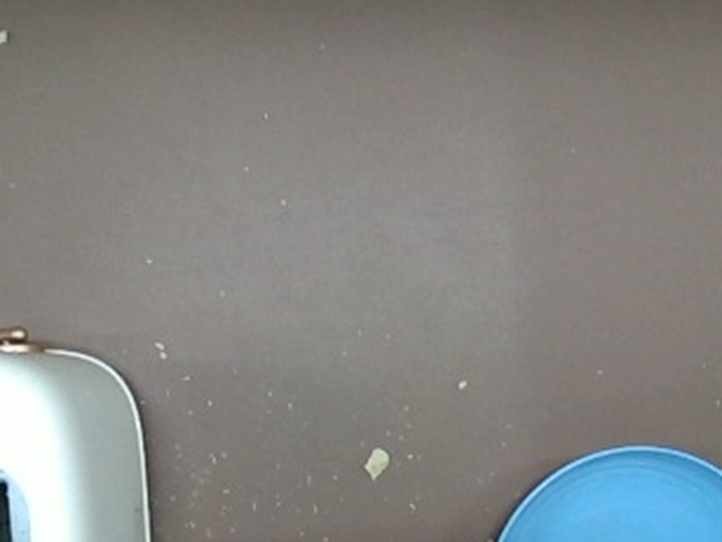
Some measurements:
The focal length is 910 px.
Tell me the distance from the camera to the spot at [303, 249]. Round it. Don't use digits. fifty-nine centimetres
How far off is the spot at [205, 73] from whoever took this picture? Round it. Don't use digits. sixty centimetres
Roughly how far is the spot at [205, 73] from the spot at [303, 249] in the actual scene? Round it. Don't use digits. thirteen centimetres
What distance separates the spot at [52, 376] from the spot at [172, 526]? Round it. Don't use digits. seventeen centimetres
